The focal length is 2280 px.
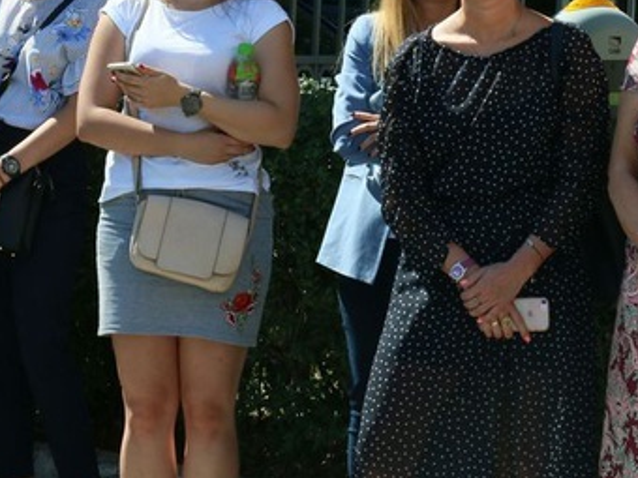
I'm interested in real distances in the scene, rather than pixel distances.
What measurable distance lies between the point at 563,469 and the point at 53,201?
5.88ft

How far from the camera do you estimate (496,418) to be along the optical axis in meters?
5.48

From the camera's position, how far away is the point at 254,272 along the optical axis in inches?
237

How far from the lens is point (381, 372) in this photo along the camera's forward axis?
554 centimetres

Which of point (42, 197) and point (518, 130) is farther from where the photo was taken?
point (42, 197)

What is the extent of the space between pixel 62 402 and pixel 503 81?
5.87 feet

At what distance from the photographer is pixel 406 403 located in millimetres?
5485

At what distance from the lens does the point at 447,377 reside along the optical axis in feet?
17.9

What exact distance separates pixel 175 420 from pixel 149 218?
89cm

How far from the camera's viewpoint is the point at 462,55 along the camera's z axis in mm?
5518

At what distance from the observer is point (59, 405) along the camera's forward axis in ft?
21.3

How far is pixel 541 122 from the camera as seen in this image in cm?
543

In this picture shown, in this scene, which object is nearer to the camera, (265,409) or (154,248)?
(154,248)

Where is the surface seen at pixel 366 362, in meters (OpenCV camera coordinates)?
(0.13, 0.33, 6.13)

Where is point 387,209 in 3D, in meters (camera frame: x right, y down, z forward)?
(0.17, -0.07, 5.55)

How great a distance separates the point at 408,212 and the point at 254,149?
25.9 inches

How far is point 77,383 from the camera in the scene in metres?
6.54

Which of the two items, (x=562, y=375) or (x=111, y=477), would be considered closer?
(x=562, y=375)

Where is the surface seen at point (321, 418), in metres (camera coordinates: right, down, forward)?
(0.01, 0.54, 6.85)

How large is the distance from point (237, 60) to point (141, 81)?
0.28m

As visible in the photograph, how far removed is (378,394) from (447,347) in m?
0.21
